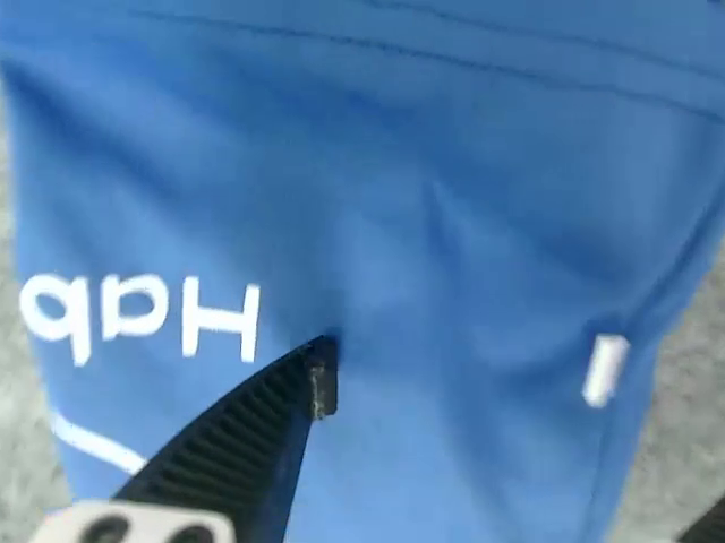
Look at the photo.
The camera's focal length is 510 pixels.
The vector from the surface at (493,75) to the surface at (279,431) has a length of 83 mm.
In the depth comparison of the surface at (415,232) and the surface at (279,431), the closer one is the surface at (279,431).
The surface at (250,89) sits 109 mm from the camera.
As for the surface at (493,75) and the surface at (530,440), the farther away is the surface at (530,440).
The depth at the surface at (697,301) is 134 mm.
